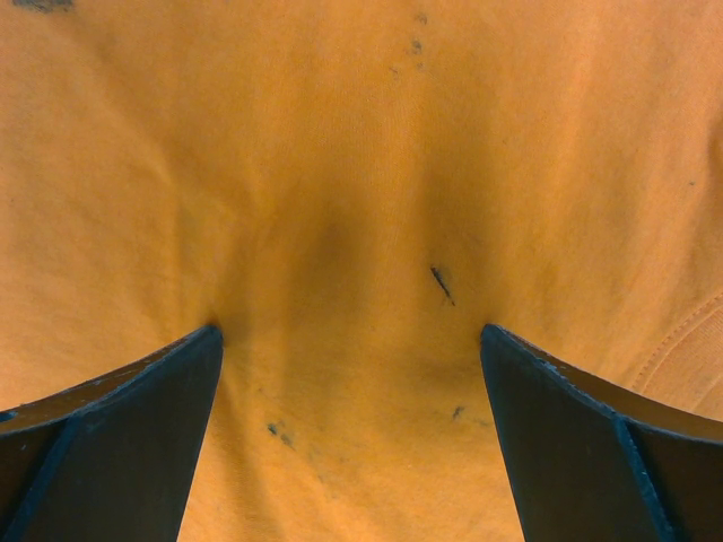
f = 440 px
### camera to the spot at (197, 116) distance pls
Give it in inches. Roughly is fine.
The camera is 5 inches from the spot at (197, 116).

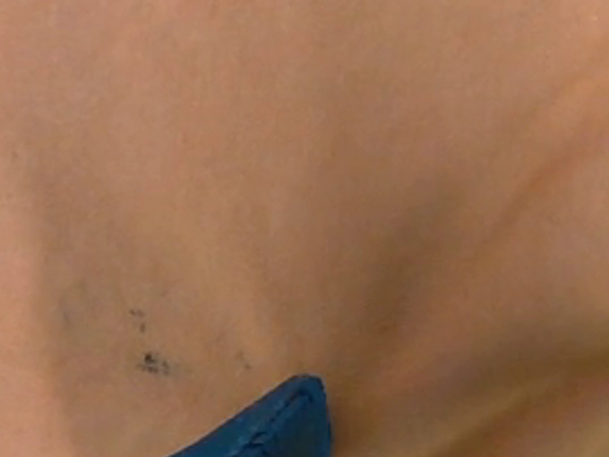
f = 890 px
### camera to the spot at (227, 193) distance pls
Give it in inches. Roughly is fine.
The camera is 6 inches from the spot at (227, 193).

